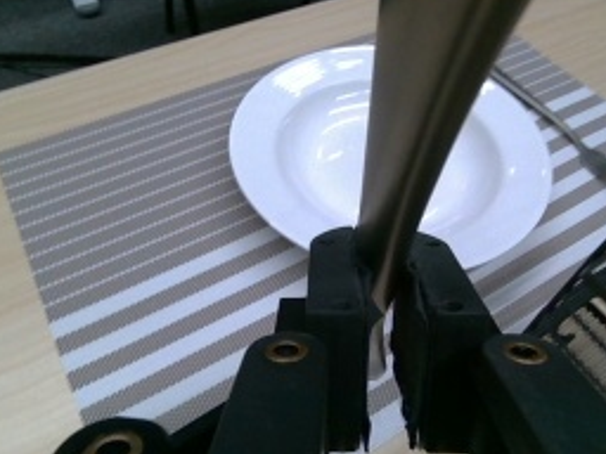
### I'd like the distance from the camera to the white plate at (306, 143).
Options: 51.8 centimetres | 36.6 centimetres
36.6 centimetres

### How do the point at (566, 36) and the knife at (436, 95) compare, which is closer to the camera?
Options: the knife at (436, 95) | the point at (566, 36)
the knife at (436, 95)

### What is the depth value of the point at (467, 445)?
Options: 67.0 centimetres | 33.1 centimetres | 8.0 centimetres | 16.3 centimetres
8.0 centimetres

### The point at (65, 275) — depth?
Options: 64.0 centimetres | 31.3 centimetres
31.3 centimetres

